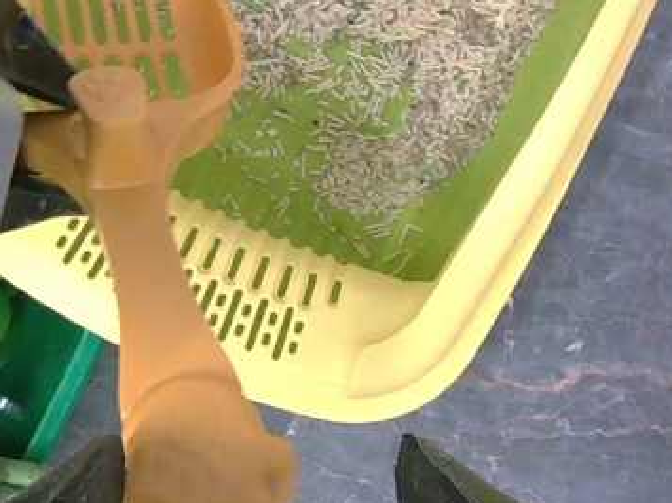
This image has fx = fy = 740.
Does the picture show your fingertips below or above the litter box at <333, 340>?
In the picture, the fingertips are below the litter box at <333, 340>.
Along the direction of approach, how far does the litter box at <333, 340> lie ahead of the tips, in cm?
About 14.5 cm, forward only.
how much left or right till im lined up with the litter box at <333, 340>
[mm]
Looks like 34 mm to the right.
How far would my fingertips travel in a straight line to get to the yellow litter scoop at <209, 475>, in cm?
Looks like 1.3 cm.
